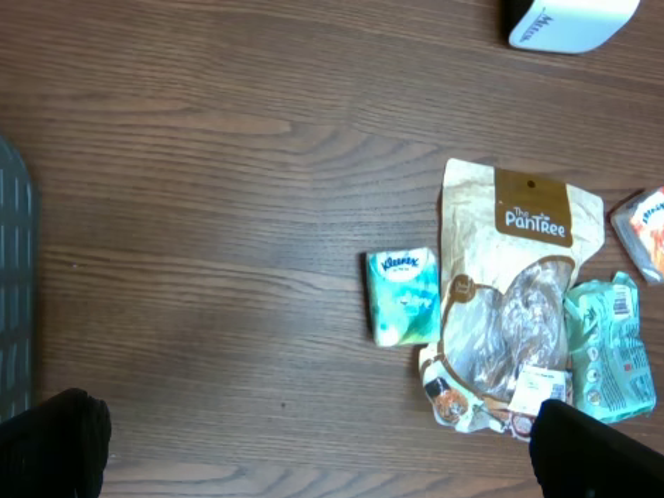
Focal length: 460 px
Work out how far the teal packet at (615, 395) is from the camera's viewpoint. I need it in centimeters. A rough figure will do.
~39 cm
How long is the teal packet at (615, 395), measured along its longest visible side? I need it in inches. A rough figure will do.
~5 in
